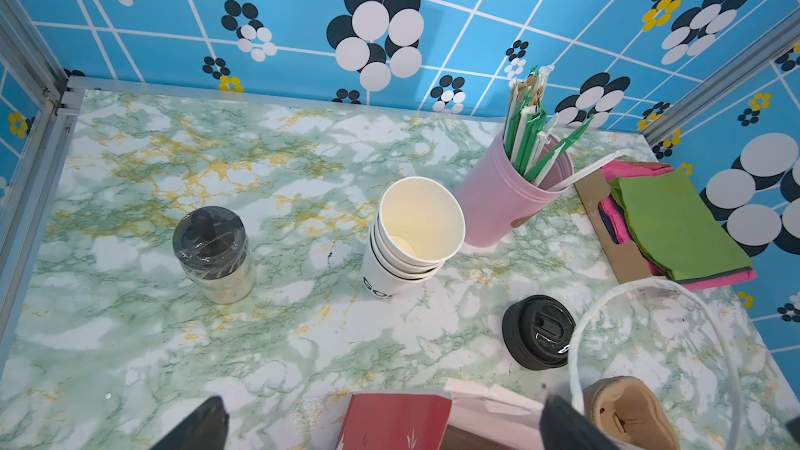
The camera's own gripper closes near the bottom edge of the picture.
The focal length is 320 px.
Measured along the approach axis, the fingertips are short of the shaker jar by 8 inches.
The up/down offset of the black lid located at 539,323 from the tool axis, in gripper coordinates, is 8 inches down.
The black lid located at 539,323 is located 16 inches from the end effector's fingertips.
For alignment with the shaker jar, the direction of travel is left.
